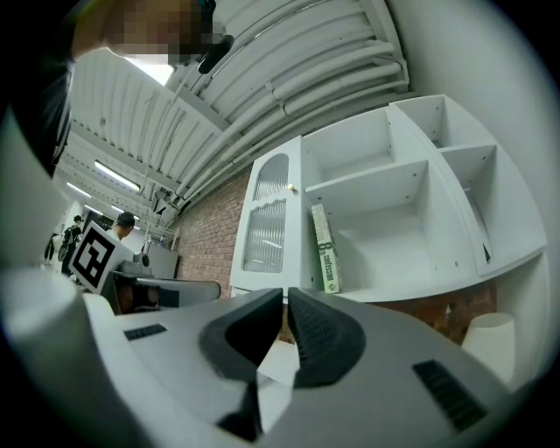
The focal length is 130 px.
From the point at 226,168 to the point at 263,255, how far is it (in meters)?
1.512

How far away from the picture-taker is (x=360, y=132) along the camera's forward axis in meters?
0.478

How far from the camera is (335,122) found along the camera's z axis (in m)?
0.964

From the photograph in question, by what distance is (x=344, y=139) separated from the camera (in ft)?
1.726

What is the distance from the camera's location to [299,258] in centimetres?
33.1

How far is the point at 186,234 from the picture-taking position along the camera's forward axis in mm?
2092

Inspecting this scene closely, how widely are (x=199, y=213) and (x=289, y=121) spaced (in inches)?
76.38

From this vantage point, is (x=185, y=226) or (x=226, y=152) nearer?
(x=226, y=152)

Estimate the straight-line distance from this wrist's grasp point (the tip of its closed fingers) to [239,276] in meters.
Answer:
0.390

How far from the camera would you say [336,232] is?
543 millimetres

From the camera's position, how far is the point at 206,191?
6.924ft

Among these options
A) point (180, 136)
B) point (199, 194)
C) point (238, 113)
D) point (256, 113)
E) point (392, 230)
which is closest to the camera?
point (392, 230)

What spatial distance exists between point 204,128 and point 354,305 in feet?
7.064

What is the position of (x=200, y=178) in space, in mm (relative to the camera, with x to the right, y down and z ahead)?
(-1207, -637, 1750)

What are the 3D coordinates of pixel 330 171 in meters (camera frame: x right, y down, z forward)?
(0.272, -0.282, 0.688)

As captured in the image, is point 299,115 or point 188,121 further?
point 188,121

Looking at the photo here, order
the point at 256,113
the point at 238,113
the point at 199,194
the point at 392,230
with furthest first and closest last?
the point at 199,194, the point at 238,113, the point at 256,113, the point at 392,230

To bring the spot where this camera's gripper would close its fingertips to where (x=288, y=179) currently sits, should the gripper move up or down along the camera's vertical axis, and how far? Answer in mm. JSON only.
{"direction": "up", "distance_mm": 207}

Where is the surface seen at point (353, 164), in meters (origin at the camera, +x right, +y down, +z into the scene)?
(0.383, -0.300, 0.619)

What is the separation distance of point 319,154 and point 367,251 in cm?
50.6

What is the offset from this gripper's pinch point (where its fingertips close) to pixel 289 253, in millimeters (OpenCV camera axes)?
(28, 34, 249)

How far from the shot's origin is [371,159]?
0.567 meters

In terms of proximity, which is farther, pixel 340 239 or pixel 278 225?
pixel 340 239

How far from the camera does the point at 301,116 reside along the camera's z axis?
3.203ft

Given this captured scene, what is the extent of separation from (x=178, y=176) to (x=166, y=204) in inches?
32.46

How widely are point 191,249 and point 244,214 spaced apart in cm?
171.2

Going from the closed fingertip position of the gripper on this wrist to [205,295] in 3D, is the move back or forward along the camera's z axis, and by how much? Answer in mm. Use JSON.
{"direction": "forward", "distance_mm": 39}
